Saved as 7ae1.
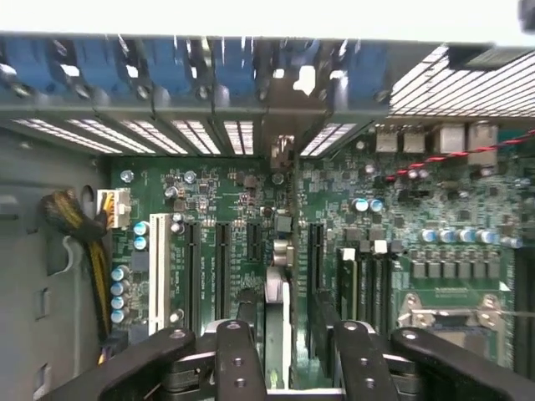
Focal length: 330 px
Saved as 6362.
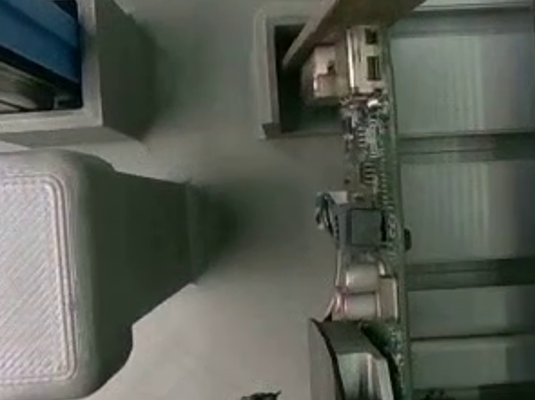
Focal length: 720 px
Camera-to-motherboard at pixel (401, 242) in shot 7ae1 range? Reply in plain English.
It's 20.4 cm away.
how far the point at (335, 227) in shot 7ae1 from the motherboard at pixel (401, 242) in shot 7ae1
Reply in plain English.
4.3 cm
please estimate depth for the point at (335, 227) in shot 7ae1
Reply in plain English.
22.4 cm from the camera.
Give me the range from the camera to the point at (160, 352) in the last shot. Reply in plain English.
Around 22.2 cm.
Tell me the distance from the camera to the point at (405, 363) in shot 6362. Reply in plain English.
The point at (405, 363) in shot 6362 sits about 14.2 cm away.
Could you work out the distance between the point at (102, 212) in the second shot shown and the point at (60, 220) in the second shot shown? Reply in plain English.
0.8 cm
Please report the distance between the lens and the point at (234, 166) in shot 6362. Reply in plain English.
22.1 cm.
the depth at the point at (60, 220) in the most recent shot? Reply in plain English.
Roughly 8.0 cm.
